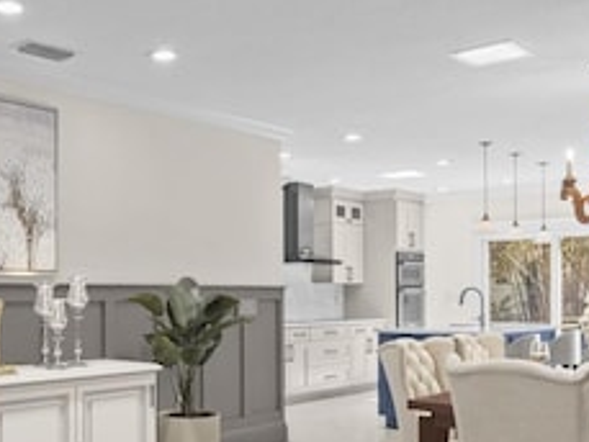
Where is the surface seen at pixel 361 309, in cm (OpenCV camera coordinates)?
(81, 117, 1046)

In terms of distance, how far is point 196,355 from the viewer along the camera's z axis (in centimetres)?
474

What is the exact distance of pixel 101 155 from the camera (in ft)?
16.2

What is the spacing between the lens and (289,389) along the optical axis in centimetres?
848

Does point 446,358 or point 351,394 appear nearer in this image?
point 446,358

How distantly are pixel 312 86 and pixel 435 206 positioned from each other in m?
6.31

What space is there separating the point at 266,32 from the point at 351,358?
6033 mm

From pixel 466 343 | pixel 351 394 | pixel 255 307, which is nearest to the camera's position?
pixel 466 343

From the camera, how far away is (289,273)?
957 centimetres

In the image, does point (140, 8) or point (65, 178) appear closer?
point (140, 8)

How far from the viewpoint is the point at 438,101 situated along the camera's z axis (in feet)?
19.0

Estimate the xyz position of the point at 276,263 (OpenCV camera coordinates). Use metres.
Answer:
(-0.17, 0.34, 6.32)

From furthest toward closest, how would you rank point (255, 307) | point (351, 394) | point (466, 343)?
1. point (351, 394)
2. point (255, 307)
3. point (466, 343)

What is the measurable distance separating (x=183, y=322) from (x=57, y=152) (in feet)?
4.12

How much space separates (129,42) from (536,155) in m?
4.95

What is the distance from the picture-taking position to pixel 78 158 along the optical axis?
15.7 feet

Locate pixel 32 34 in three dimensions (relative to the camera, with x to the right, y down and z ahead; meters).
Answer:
(-1.35, -0.95, 4.01)

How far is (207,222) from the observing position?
5717mm

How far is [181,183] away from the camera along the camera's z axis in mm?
5534

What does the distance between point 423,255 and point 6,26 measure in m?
7.83

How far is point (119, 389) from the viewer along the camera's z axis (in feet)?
13.7

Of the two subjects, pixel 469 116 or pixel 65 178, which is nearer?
pixel 65 178

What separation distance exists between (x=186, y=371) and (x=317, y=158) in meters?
3.38
